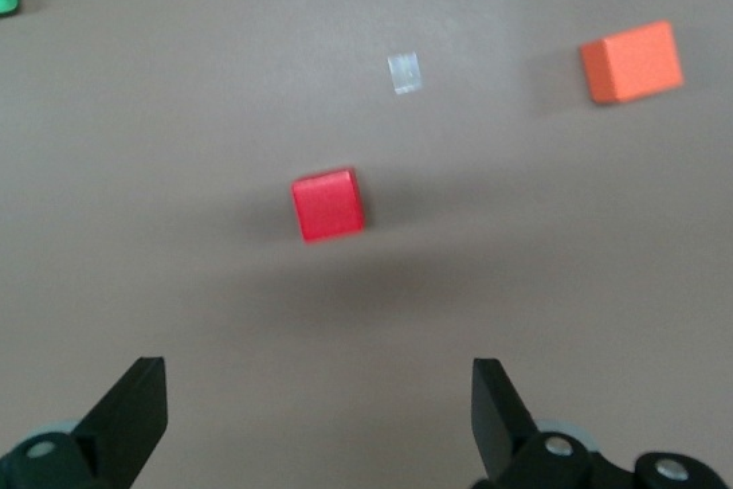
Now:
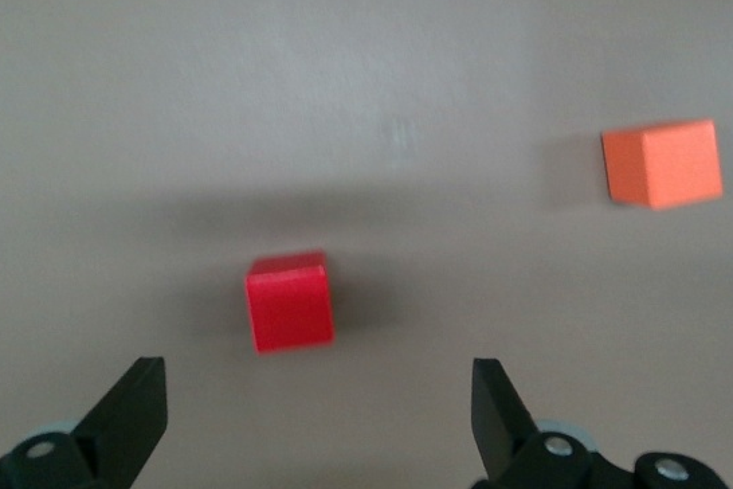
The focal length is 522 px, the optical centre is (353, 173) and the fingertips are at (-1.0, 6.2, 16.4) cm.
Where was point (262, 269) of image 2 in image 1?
[303, 179]
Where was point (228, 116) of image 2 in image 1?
[268, 66]
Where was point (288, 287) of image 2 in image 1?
[324, 189]
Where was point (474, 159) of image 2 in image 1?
[469, 79]
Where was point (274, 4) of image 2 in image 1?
out of view
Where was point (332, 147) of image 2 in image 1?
[351, 82]
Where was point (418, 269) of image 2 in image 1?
[431, 173]
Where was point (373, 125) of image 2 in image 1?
[383, 60]
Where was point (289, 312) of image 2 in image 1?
[326, 208]
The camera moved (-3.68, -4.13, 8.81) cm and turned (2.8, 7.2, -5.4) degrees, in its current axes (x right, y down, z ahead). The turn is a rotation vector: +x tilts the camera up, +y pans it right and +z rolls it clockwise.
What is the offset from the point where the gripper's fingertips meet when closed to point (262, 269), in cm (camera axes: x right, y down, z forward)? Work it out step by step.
Match in image 1: (303, 179)
Lens distortion: small
Corrected for the turn = (303, 179) rotated by (-2.8, -7.2, 5.4) degrees = (234, 197)
Shift in y = 197 - 269 = -72 px
Pixels from centre = 197 - 173 = 24 px
Depth = (focal length * move down - pixels from centre * move ahead) / shift = (522 * (-4.13) - 24 * 8.81) / (-72) = (-2155.86 - 211.44) / (-72) = -2367.3 / (-72) = 32.9 cm
Right of the camera = (x - centre x) * depth / focal length = (262 - 353) * 32.9 / 522 = -5.7 cm
Down from the camera = (y - centre y) * depth / focal length = (269 - 173) * 32.9 / 522 = 6.1 cm
Offset = (right, down, depth) - fingertips = (-5.7, 6.1, 32.9) - (-1.0, 6.2, 16.4) = (-4.7, -0.1, 16.5) cm
If I closed now, would that point be between the fingertips? no
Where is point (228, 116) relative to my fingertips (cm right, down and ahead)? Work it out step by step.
Match in image 1: (268, 66)
Lens distortion: small
Corrected for the turn = (268, 66) rotated by (-2.8, -7.2, 5.4) degrees = (210, 79)
Shift in y = 79 - 116 = -37 px
Pixels from centre = 79 - 173 = -94 px
Depth = (focal length * move down - pixels from centre * move ahead) / shift = (522 * (-4.13) - (-94) * 8.81) / (-37) = (-2155.86 - (-828.14)) / (-37) = -1327.72 / (-37) = 35.9 cm
Right of the camera = (x - centre x) * depth / focal length = (228 - 353) * 35.9 / 522 = -8.6 cm
Down from the camera = (y - centre y) * depth / focal length = (116 - 173) * 35.9 / 522 = -3.9 cm
Offset = (right, down, depth) - fingertips = (-8.6, -3.9, 35.9) - (-1.0, 6.2, 16.4) = (-7.6, -10.1, 19.5) cm
If I closed now, would that point be between the fingertips? no
